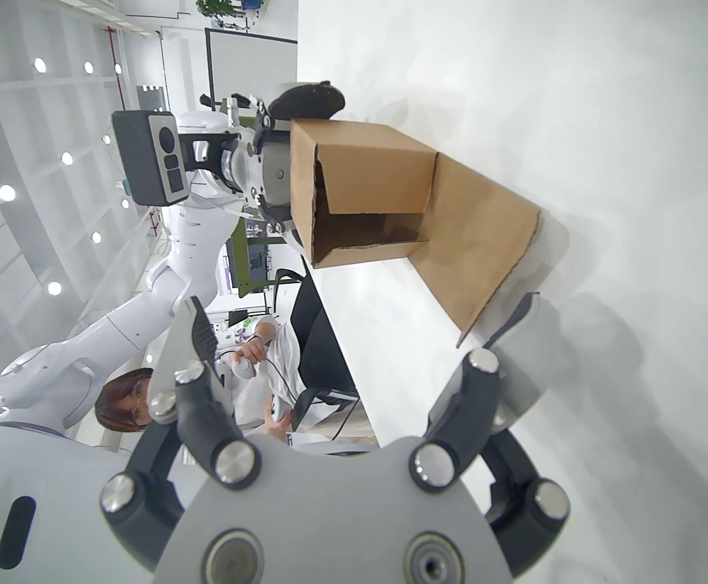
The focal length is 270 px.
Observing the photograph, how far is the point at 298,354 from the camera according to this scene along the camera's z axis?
0.861 m

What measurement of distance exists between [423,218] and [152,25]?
7822mm

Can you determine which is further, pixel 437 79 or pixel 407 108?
pixel 407 108

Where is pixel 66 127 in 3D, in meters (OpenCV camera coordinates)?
(-4.802, -2.614, 4.111)

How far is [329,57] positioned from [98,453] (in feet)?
2.000

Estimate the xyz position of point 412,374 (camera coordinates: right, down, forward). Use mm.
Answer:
(59, 84, 229)

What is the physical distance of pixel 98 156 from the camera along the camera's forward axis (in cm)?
489.8

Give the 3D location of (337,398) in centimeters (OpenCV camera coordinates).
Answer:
(-2.5, 36.8, 80.3)

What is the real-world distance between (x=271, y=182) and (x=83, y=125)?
697.5 centimetres

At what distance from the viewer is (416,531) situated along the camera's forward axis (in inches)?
1.84

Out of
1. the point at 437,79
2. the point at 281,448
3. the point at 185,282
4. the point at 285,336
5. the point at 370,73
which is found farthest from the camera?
the point at 285,336

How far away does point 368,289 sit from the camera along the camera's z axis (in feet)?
0.985

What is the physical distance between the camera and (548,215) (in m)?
0.102

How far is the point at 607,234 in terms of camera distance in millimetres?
83

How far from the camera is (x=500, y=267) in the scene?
11.7 centimetres

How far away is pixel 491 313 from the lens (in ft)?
0.443

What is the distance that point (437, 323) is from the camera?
186 millimetres

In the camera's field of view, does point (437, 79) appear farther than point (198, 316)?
Yes

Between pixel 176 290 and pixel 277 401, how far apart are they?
536 mm

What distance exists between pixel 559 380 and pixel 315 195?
15.3cm

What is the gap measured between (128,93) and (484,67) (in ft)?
26.643

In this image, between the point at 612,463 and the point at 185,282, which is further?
the point at 185,282

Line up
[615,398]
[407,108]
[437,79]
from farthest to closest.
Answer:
[407,108]
[437,79]
[615,398]
